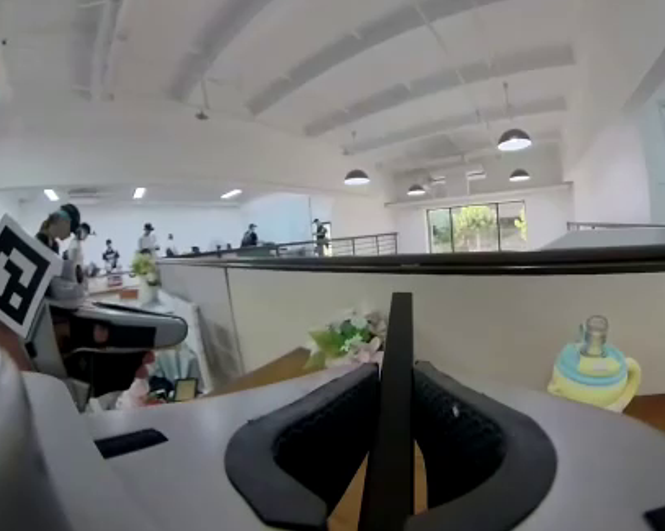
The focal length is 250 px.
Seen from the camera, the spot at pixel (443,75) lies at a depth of 116.8 in.
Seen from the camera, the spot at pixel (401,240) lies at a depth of 234.7 in.
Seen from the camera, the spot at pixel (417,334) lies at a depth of 20.7 in.
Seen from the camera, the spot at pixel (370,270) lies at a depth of 23.5 in.
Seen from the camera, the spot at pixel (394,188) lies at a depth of 234.6 in.
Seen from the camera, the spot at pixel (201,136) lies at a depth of 160.8 in.
